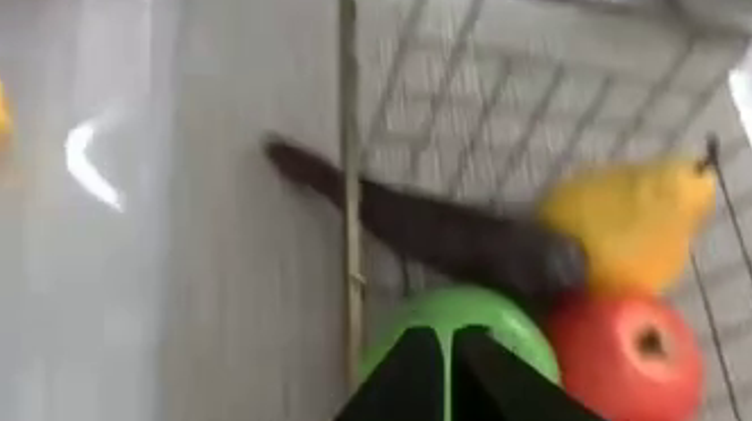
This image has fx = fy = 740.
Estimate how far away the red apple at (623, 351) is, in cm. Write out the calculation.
Real size ~ 6.5 cm
Opposite edges: (561, 310), (698, 401)
Size in pixels = sqrt((698 - 561)**2 + (401 - 310)**2) = 164 px
Depth = focal length * real size / size in pixels = 740 * 6.5 / 164 = 29.3 cm
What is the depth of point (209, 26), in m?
0.41
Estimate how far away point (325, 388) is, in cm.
32.3
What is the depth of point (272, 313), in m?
0.33
